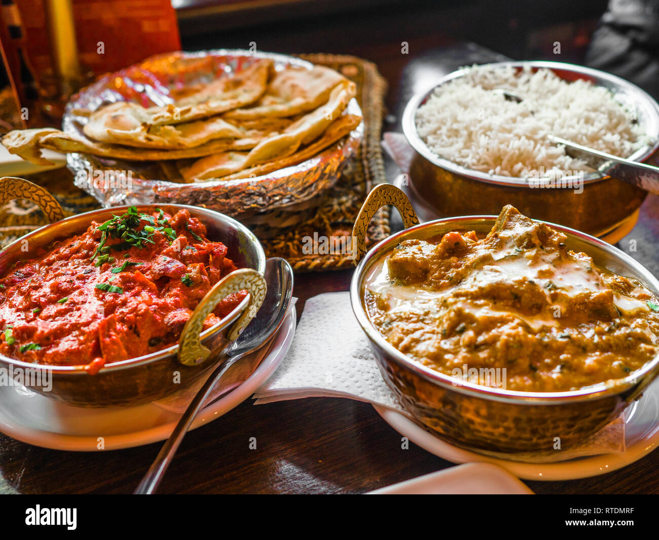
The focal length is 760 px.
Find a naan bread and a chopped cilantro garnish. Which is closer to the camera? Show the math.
Naan bread: at (178, 111), depth ~ 48.7 cm
Chopped cilantro garnish: at (131, 230), depth ~ 36.6 cm
Depths: 36.6 < 48.7
Closer: chopped cilantro garnish
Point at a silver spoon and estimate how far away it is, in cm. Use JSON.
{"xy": [236, 352], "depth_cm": 35.1}
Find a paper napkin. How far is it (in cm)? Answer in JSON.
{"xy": [359, 373], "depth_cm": 34.6}
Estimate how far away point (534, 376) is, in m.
0.300
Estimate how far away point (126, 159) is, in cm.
46.3
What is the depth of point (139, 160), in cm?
46.9
